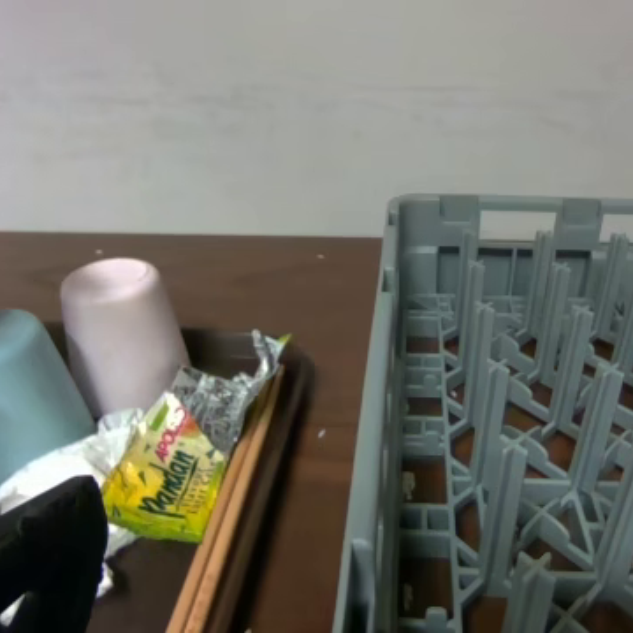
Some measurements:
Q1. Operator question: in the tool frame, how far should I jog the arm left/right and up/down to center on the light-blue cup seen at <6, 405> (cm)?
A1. The alignment correction needed for the light-blue cup seen at <6, 405> in the gripper frame is 19.4 cm to the left and 8.7 cm down.

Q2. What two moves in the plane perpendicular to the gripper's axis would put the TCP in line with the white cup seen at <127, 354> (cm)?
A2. The alignment correction needed for the white cup seen at <127, 354> in the end effector's frame is 15.9 cm to the left and 9.0 cm down.

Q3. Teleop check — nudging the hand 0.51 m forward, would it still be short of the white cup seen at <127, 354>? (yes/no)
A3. no

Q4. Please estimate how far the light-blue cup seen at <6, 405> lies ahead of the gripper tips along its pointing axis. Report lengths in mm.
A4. Estimated 164 mm.

